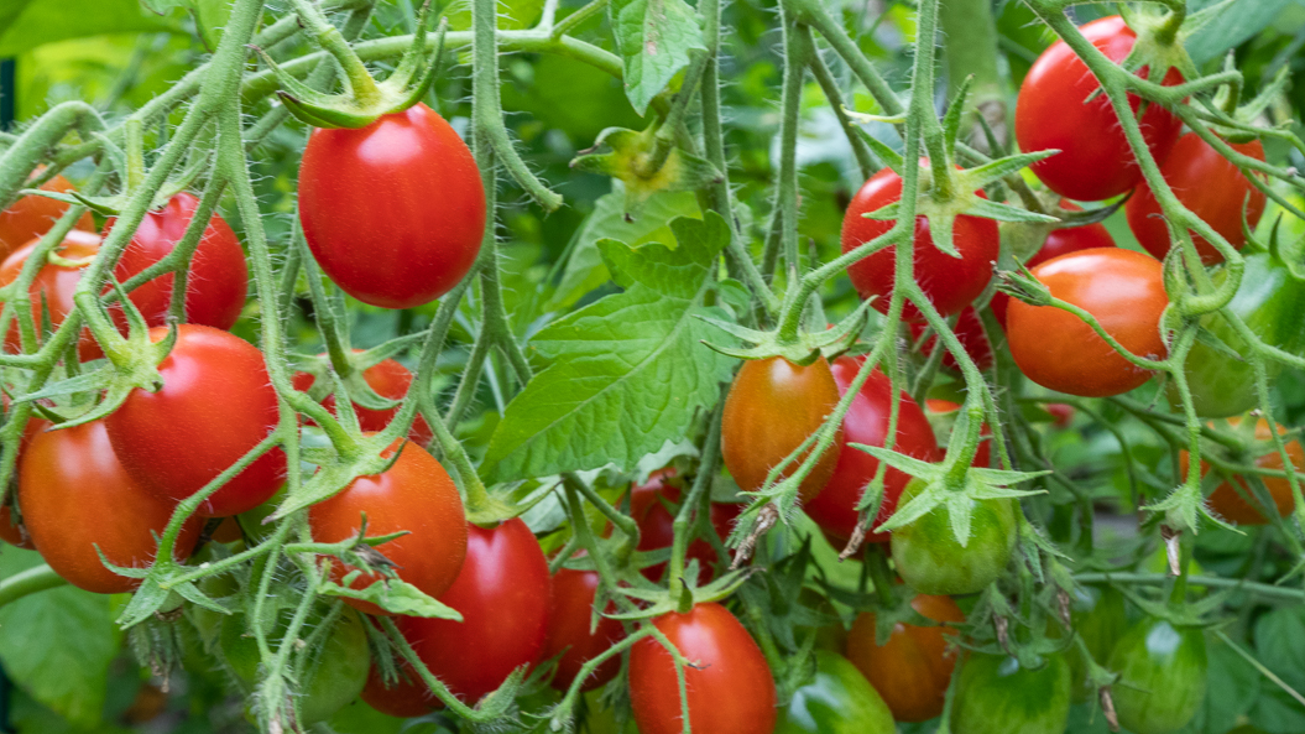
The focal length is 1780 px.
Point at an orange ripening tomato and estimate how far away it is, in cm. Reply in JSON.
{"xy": [1075, 339], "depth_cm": 32.0}
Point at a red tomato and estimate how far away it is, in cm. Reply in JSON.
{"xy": [392, 208], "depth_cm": 28.8}
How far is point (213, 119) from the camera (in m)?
0.296
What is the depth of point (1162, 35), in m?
0.331
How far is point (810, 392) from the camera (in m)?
0.317
